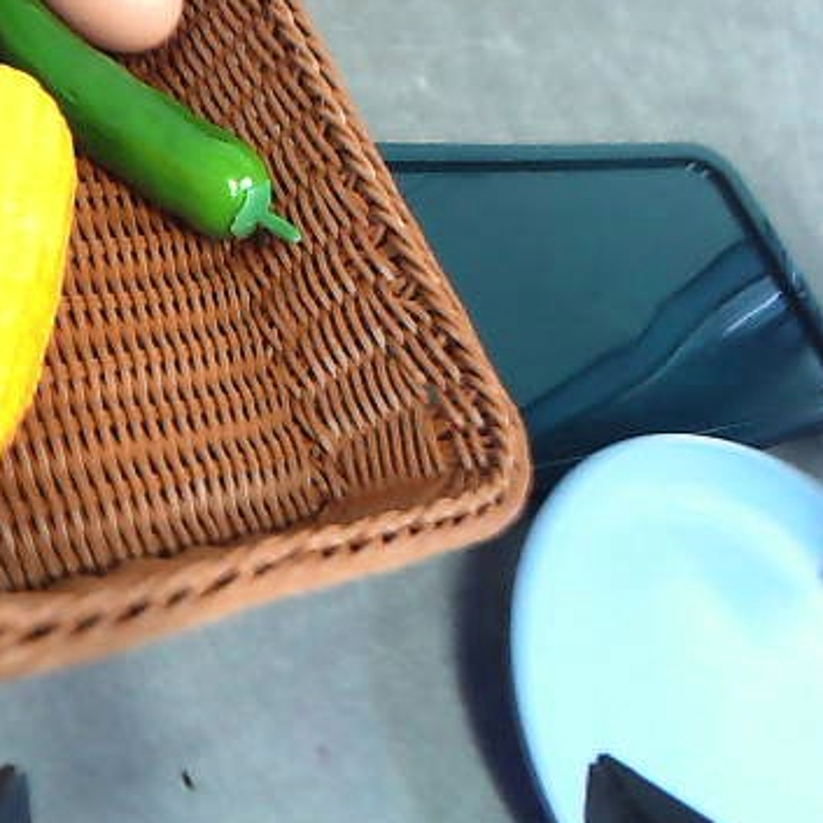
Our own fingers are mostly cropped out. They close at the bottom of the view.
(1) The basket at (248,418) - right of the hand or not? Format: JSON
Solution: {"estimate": false}
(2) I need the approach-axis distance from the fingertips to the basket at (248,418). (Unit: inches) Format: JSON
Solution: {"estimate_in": 9.3}
